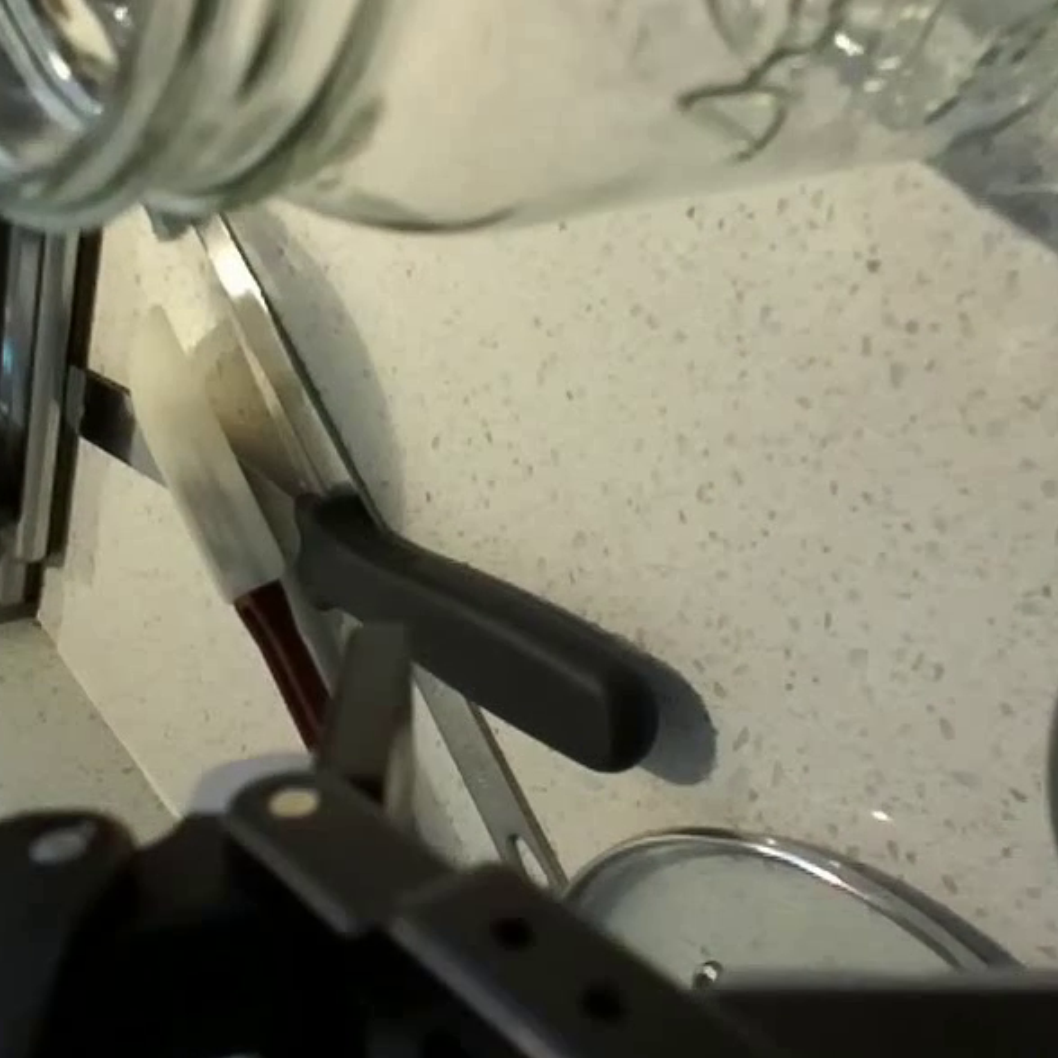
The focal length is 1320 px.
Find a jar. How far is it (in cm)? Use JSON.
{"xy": [421, 63], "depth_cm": 11.0}
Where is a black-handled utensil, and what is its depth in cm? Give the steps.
Position in the image: (501, 645)
Edge pixels: (442, 681), (499, 579)
Size in pixels = √((499 - 442)² + (681 - 579)²) = 117 px
True size ≈ 3.0 cm
Distance = focal length × true size / size in pixels = 1320 × 3.0 / 117 = 33.8 cm
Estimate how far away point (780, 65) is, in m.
0.139
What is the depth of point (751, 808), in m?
0.308
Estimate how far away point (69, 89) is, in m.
0.140
